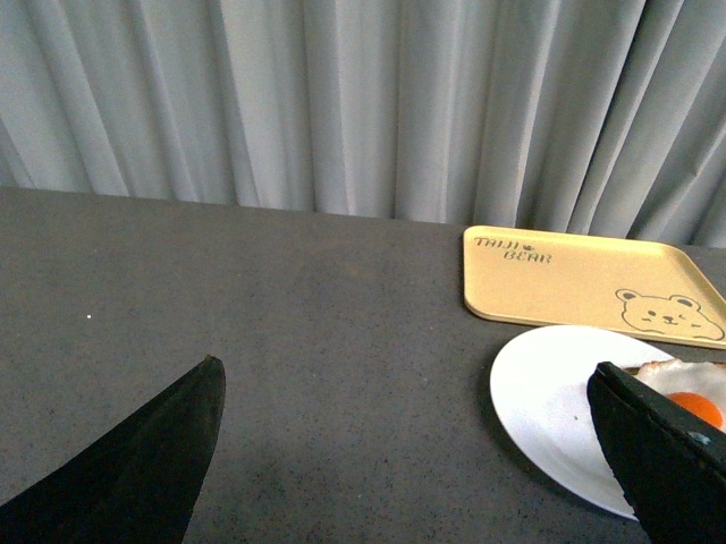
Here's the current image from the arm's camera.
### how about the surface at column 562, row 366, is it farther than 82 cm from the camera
nope

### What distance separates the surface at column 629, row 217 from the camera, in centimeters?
~66.6 cm

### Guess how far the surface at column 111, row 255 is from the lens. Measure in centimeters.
~62.7 cm

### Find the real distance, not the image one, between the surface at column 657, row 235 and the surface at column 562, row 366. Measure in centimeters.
~38.4 cm

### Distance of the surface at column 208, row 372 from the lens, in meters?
~0.093 m

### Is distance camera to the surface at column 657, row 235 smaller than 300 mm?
nope

